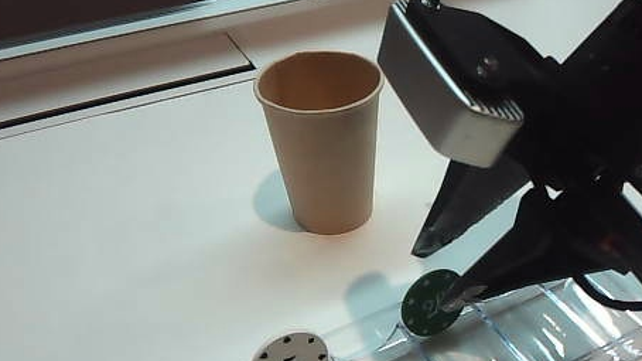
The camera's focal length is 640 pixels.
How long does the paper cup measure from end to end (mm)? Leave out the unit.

112

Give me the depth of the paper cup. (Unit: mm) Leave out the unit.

349

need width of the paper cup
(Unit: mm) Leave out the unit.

59

